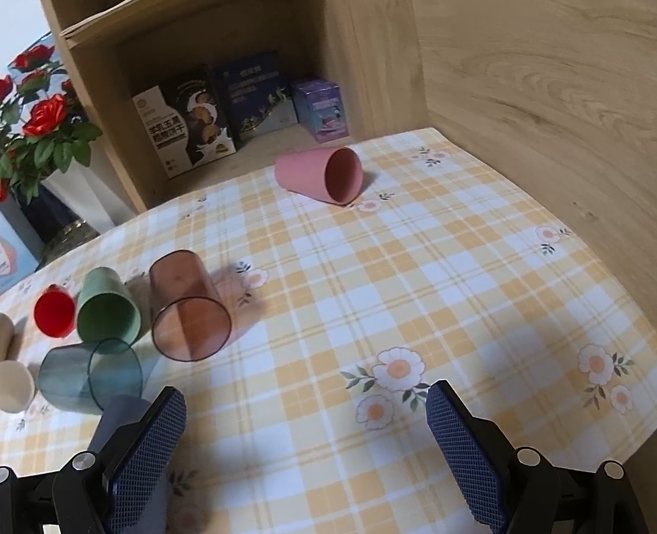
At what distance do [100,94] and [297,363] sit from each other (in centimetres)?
54.2

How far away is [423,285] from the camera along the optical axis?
11.82 inches

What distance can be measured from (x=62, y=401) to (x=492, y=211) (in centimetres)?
49.4

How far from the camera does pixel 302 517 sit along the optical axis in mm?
169

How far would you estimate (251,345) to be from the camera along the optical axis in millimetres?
283

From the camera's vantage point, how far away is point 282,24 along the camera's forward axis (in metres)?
0.680

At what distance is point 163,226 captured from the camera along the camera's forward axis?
19.24 inches

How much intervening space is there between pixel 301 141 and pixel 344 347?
55.5cm

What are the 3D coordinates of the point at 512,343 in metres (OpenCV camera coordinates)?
(0.149, 0.057, 0.237)

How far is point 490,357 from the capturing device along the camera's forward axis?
0.766ft

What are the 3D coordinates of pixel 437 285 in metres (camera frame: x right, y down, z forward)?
(0.100, 0.015, 0.298)

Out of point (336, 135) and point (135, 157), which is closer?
point (135, 157)

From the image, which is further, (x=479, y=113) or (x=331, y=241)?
(x=479, y=113)

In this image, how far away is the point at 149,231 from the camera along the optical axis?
0.489m

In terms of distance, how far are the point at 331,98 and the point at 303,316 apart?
493 mm

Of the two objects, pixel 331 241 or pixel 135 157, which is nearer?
pixel 331 241

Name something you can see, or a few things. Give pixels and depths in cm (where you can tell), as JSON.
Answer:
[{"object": "checked tablecloth", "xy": [363, 323], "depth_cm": 28.0}, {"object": "blue cup", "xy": [121, 421]}]

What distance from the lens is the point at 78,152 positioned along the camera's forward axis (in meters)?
0.386
